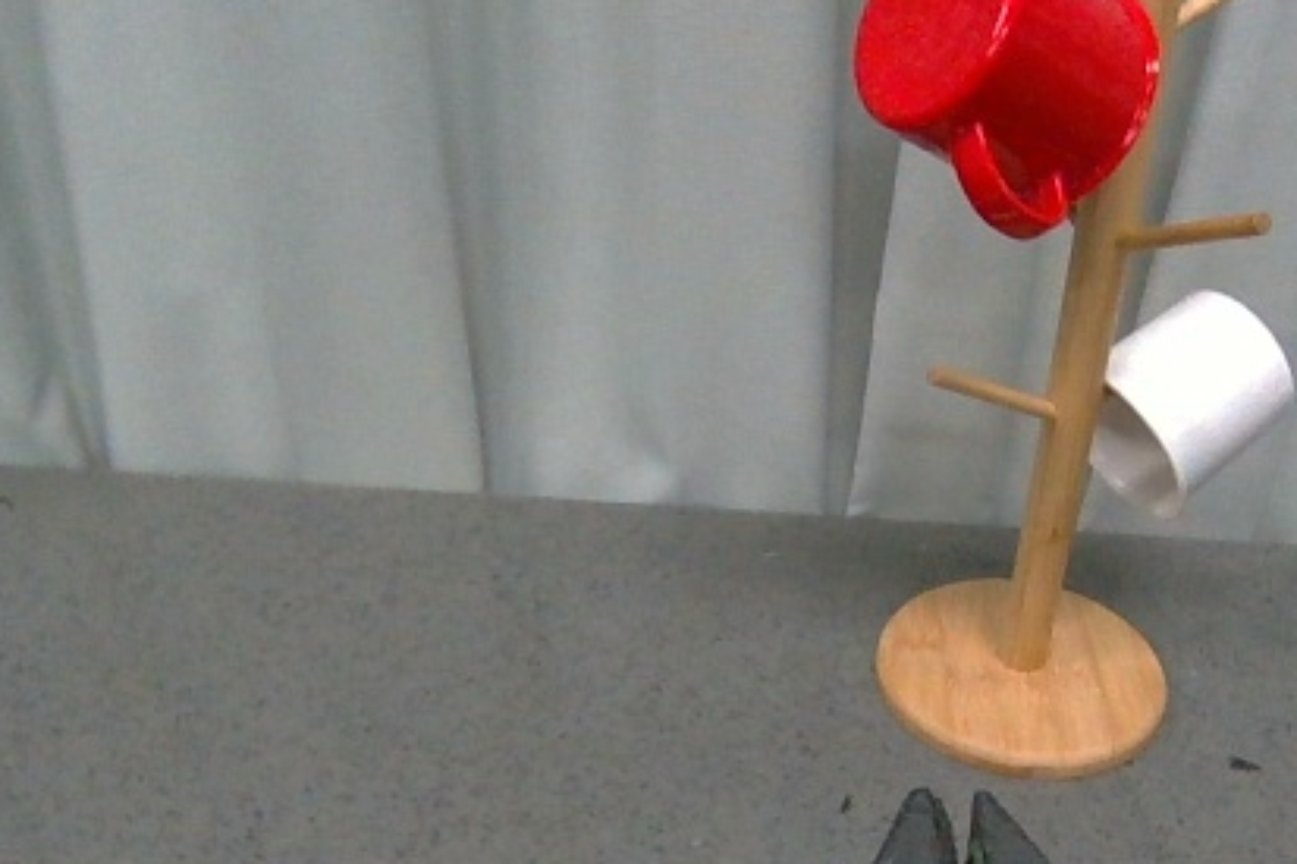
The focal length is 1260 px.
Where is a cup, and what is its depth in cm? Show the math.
Pixel: (1201, 378)
Opposite edges: (1099, 475), (1258, 322)
Apparent size = sqrt((1258 - 1099)^2 + (475 - 322)^2) = 221 px
Physical size: about 9.1 cm
Depth = focal length * physical size / apparent size = 1260 * 9.1 / 221 = 51.9 cm
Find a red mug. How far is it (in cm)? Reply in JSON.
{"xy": [1012, 64], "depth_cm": 35.8}
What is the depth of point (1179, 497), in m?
0.512
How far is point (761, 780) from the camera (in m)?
0.503
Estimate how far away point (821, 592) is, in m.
0.617
